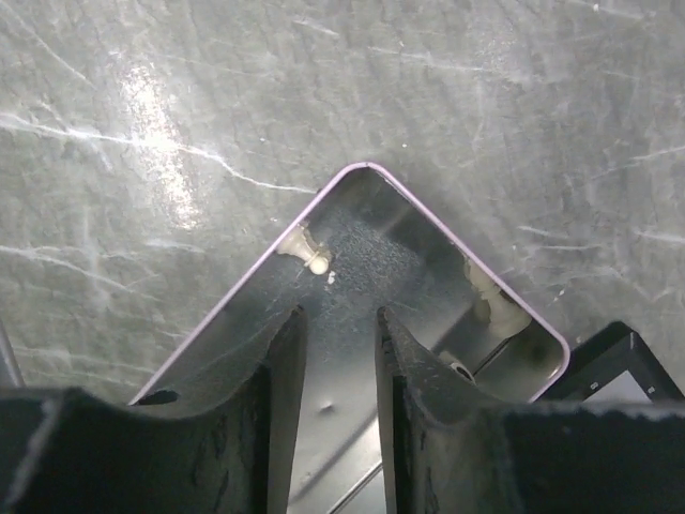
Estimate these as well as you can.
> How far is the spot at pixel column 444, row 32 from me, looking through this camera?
19.6 cm.
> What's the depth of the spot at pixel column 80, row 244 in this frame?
21.6 cm.
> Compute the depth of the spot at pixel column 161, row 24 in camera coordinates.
19.7 cm.
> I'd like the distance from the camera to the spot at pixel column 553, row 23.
19.5 cm.
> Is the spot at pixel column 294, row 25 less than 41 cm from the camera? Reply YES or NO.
YES.
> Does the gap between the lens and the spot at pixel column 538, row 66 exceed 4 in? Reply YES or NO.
YES.
